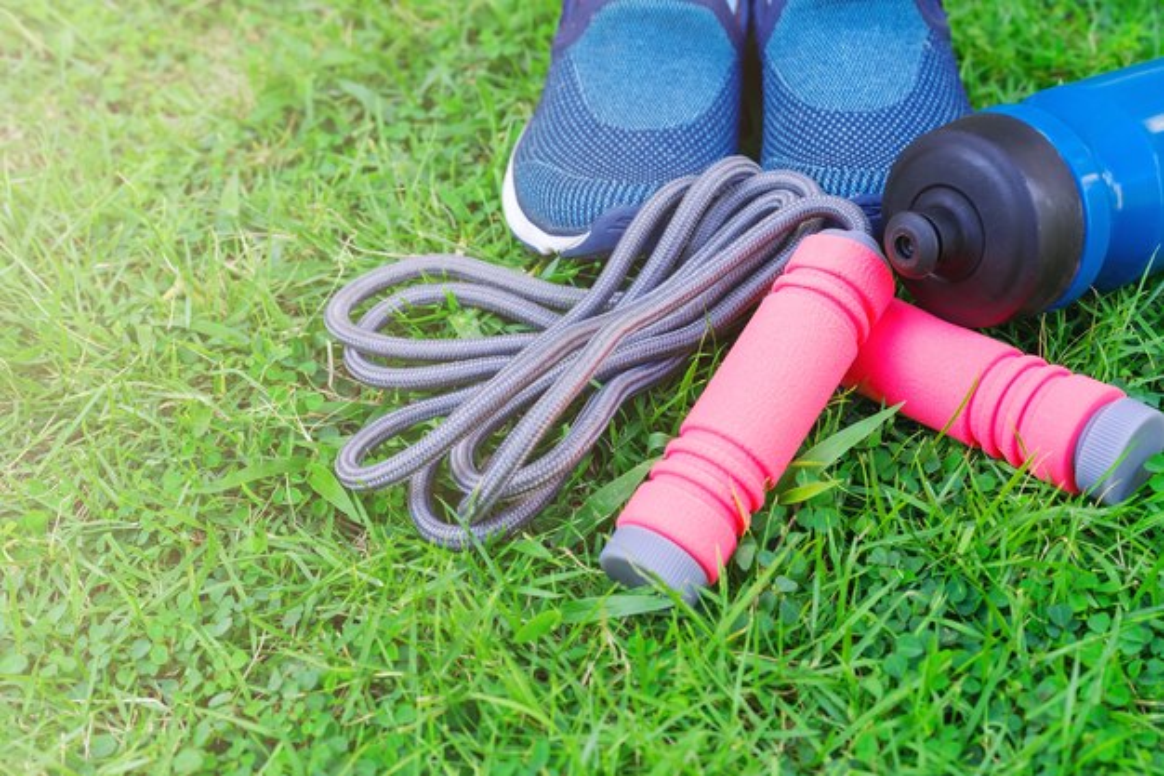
Now determine: point [690, 53] or the gray braided rope near [562, 343], which is farther from the camera?
The farther one is point [690, 53].

How far is point [690, 53] located from the gray braided rope near [562, 343]?
About 16.7cm.

Range to point [253, 503]?
It's 66.7cm away.

